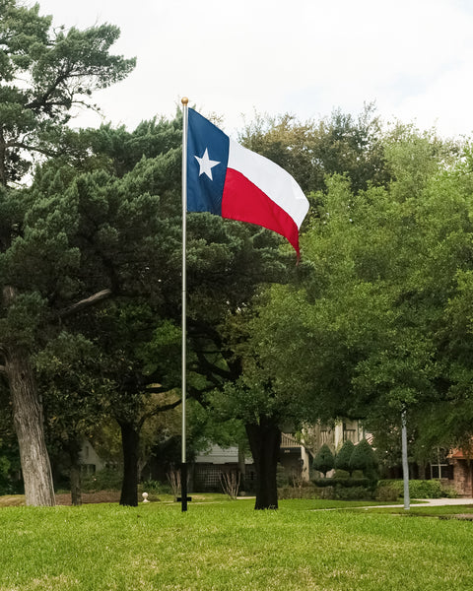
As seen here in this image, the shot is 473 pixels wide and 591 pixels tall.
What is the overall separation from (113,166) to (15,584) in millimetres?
17068

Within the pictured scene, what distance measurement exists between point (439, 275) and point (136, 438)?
1861cm

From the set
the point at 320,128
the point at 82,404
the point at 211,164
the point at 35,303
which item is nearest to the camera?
the point at 211,164

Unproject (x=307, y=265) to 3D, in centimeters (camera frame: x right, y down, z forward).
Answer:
(233, -98, 2633)

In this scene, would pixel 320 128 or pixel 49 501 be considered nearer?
pixel 49 501

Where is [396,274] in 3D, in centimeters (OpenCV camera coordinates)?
(512, -68, 2588)

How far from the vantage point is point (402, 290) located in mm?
25156

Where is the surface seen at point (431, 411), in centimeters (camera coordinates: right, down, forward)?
(623, 371, 2591)

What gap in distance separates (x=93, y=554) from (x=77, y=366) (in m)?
15.7

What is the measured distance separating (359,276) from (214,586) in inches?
666

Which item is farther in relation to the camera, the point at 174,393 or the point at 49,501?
the point at 174,393

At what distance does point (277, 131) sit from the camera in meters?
38.8

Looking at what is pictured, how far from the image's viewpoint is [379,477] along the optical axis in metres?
53.4

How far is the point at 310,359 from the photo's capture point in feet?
80.4

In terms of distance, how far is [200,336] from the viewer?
107ft

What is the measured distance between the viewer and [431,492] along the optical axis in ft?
171

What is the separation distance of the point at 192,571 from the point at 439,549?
4247 millimetres

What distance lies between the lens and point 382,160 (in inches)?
1503

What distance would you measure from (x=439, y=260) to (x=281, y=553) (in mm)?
13675

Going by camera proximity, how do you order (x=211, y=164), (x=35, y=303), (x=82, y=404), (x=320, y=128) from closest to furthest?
1. (x=211, y=164)
2. (x=35, y=303)
3. (x=82, y=404)
4. (x=320, y=128)

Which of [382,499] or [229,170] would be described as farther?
[382,499]

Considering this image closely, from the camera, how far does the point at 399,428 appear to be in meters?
33.2

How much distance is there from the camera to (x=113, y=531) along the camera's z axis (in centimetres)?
1389
